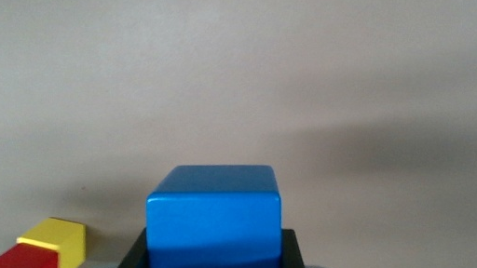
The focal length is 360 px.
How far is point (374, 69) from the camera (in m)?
0.340
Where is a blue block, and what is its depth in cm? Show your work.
Pixel: (214, 216)
Opposite edges: (147, 243), (280, 243)
Span in pixels = 280 - 147 = 133 px
Real span ~ 5.0 cm
Depth = focal length * real span / span in pixels = 360 * 5.0 / 133 = 13.5 cm
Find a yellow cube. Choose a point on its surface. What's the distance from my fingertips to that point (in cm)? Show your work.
Where the fingertips would meet: pixel (220, 248), depth ~ 16.4 cm
Yellow cube: pixel (62, 236), depth ~ 39.6 cm
Ahead = object depth - fingertip depth = 39.6 - 16.4 = 23.2 cm
Right of the fingertips ~ -19.0 cm
Down from the fingertips ~ 7.2 cm
Distance = sqrt(ahead**2 + right**2 + down**2) = sqrt(23.2**2 + (-19.0)**2 + 7.2**2) = 30.8 cm
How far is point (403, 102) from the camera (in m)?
0.343
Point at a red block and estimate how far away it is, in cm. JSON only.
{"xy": [25, 261], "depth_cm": 36.2}
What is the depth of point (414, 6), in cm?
32.4
